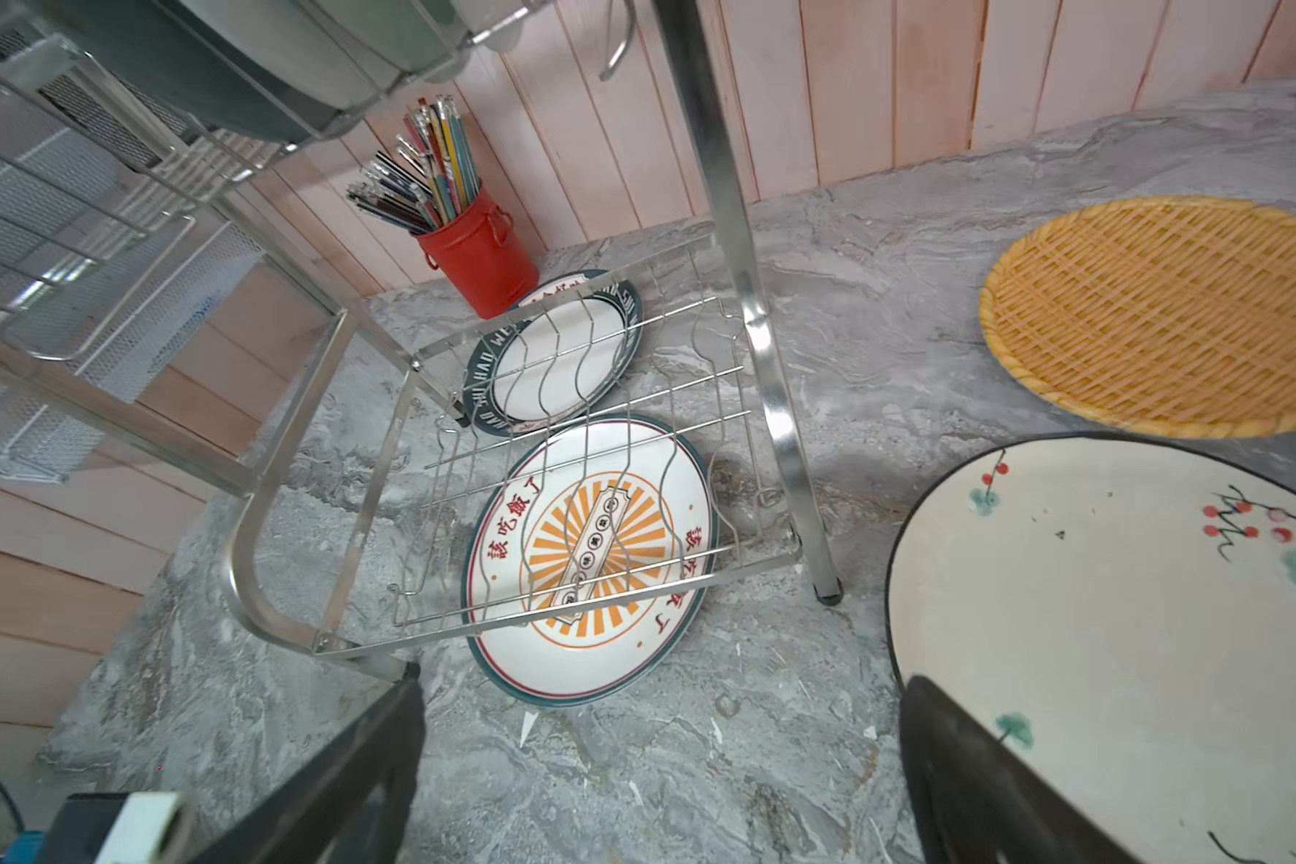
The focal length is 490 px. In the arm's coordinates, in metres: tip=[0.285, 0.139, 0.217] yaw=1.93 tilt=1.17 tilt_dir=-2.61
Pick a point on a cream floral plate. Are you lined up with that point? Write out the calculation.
Cream floral plate: at (1128, 604)
Spot straight below the gripper: (808, 785)
Error right in the picture ≈ 0.162 m
Error up in the picture ≈ 0.061 m
Picture right, in the arm's axes = (cos(yaw), sin(yaw)) = (cos(1.93), sin(1.93)) = (-0.352, 0.936)
Picture up, in the arm's axes = (-sin(yaw), cos(yaw)) = (-0.936, -0.352)
Move = error right × picture right + error up × picture up = 0.162 × (-0.352, 0.936) + 0.061 × (-0.936, -0.352) = (-0.114, 0.130) m
Goal = tip + move = (0.285, 0.139) + (-0.114, 0.130) = (0.171, 0.269) m
Distance to move = √((-0.114)² + 0.130²) = 0.173 m
Lined up (within 0.02 m)? 0.173 ≥ 0.02, so no
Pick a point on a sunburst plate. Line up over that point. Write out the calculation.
Sunburst plate: at (592, 558)
Spot straight below the gripper: (808, 785)
Error right in the picture ≈ -0.129 m
Error up in the picture ≈ 0.134 m
Picture right, in the arm's axes = (cos(yaw), sin(yaw)) = (cos(1.93), sin(1.93)) = (-0.352, 0.936)
Picture up, in the arm's axes = (-sin(yaw), cos(yaw)) = (-0.936, -0.352)
Move = error right × picture right + error up × picture up = -0.129 × (-0.352, 0.936) + 0.134 × (-0.936, -0.352) = (-0.080, -0.168) m
Goal = tip + move = (0.285, 0.139) + (-0.080, -0.168) = (0.205, -0.029) m
Distance to move = √((-0.080)² + (-0.168)²) = 0.186 m
Lined up to begin with (within 0.02 m)? 0.186 ≥ 0.02, so no
